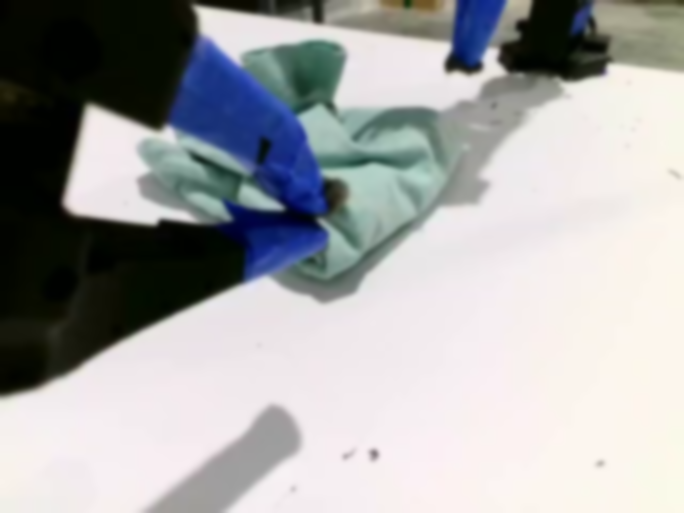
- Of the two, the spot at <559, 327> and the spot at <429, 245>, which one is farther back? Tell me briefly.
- My answer is the spot at <429, 245>.
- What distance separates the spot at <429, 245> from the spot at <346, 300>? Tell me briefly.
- Somewhere around 54 mm.
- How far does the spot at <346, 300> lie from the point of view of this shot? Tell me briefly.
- It's about 183 mm away.
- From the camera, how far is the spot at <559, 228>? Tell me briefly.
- About 228 mm.
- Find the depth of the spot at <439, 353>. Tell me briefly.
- 164 mm or so.
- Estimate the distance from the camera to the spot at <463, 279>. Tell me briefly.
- That's 195 mm.
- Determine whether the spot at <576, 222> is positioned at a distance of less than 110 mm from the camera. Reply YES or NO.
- NO
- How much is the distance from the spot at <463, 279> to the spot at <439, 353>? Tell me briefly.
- 44 mm or so.
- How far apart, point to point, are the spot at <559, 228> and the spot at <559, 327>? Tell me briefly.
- Looks like 71 mm.
